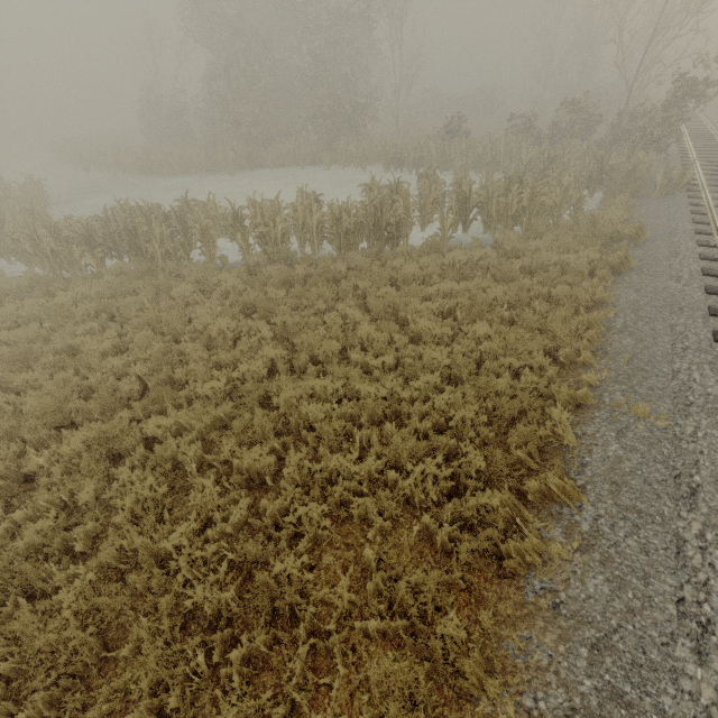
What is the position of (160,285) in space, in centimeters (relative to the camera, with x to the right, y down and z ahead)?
(-576, -214, 1045)

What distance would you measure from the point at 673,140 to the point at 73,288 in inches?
1065

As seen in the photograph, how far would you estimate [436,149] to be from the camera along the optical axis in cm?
2141

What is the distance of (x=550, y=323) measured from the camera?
7.29 meters

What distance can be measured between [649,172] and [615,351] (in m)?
14.0

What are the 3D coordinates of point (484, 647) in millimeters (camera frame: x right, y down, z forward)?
(1285, 2967, 3688)

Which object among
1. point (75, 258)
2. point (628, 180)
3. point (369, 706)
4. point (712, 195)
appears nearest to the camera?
point (369, 706)

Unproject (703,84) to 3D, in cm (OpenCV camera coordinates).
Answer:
(1596, -1269, 1661)

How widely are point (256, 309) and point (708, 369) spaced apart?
9.26 metres

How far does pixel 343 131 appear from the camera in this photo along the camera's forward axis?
27.2 meters

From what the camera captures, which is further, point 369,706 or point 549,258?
point 549,258

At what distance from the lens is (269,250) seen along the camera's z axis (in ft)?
39.8

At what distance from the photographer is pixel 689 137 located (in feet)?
74.9

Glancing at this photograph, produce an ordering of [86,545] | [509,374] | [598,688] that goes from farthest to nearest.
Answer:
[509,374]
[86,545]
[598,688]

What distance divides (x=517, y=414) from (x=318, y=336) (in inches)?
163

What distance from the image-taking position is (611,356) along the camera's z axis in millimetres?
6754

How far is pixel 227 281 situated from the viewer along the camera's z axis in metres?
9.96

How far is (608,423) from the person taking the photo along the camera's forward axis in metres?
5.45

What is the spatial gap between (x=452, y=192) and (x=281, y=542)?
13.4m

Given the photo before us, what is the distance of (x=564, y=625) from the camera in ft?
11.6

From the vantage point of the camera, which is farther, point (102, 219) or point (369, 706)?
point (102, 219)

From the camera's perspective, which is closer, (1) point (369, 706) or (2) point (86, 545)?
(1) point (369, 706)
